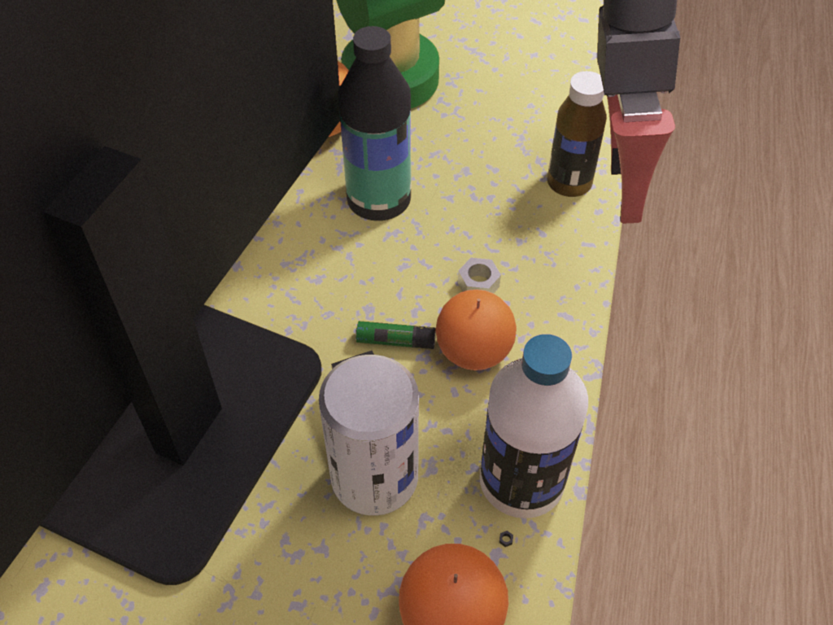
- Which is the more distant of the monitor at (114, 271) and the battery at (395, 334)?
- the battery
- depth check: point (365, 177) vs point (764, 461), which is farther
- point (764, 461)
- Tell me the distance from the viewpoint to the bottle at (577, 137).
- roughly 827mm
